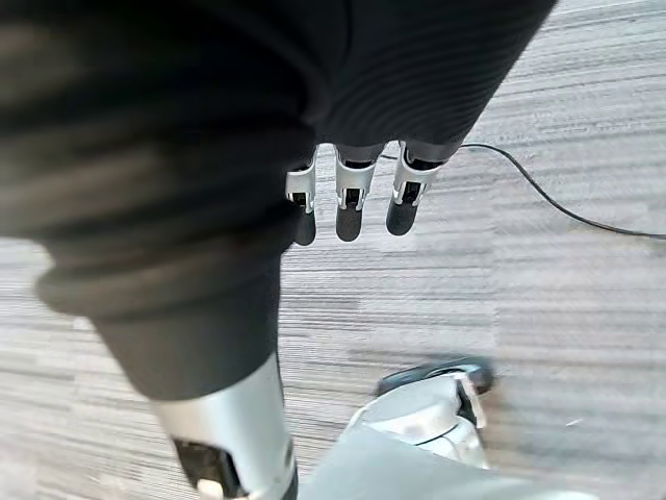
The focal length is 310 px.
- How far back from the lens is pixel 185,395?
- 6.0cm
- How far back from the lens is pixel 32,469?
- 79.0cm
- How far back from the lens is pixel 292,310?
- 66.8cm
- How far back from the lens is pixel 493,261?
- 55.7cm
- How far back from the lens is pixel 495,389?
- 53.5cm
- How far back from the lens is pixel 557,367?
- 51.2cm
